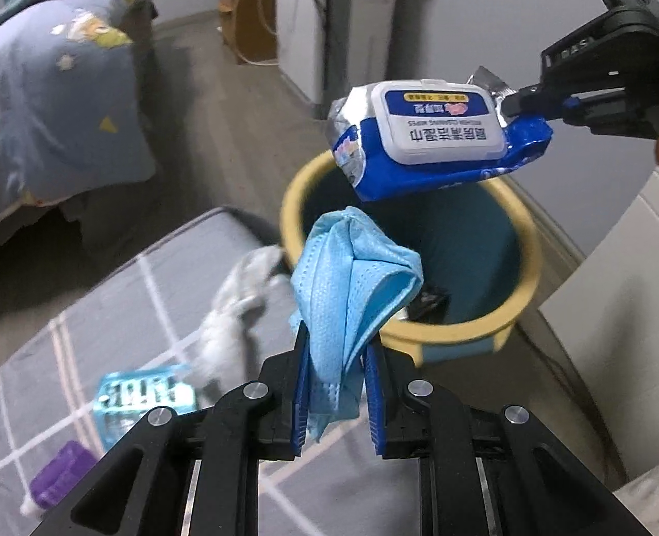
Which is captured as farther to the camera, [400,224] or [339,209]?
[400,224]

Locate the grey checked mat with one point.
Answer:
(30,375)

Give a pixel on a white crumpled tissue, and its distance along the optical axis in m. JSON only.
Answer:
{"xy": [236, 308], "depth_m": 0.244}

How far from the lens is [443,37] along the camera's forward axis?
0.620 meters

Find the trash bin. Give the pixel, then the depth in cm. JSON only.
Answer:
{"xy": [520, 302], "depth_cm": 23.5}

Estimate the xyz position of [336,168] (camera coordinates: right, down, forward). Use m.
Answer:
(0.008, -0.111, 0.341)

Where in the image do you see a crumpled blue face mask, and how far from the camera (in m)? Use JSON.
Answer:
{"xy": [355, 282], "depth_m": 0.104}

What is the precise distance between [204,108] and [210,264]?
88.7 centimetres

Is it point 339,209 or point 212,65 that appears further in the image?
point 212,65

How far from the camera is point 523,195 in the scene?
614 mm

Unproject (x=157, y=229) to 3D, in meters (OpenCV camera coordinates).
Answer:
(-0.374, -0.080, 0.612)

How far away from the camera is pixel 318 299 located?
103 mm

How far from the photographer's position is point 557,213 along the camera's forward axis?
1.791 feet

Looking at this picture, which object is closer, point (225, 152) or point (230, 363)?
point (230, 363)

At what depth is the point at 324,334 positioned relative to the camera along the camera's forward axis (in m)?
0.100

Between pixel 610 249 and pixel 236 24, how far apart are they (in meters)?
1.462

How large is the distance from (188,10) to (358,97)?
10.012ft

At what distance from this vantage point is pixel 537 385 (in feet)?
1.442

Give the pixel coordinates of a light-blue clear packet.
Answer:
(144, 400)

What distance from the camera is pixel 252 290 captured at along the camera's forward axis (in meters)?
0.256

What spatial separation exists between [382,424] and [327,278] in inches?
1.99

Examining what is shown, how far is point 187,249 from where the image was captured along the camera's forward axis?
0.972ft
